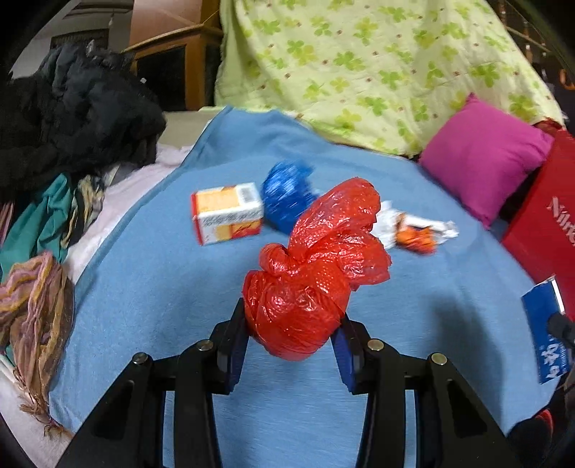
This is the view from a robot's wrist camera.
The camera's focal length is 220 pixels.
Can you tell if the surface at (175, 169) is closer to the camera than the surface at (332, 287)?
No
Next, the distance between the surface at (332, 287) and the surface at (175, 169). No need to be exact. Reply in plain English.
The distance is about 485mm.
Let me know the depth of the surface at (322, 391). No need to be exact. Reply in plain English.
Roughly 154mm from the viewpoint.
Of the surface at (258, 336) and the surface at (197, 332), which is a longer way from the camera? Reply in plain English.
I'd go with the surface at (197, 332).
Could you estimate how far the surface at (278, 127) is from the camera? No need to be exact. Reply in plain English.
It's 524mm away.
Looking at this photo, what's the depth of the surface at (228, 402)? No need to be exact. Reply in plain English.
The depth is 142mm.
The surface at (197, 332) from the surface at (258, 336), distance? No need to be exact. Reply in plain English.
Roughly 124mm in a straight line.
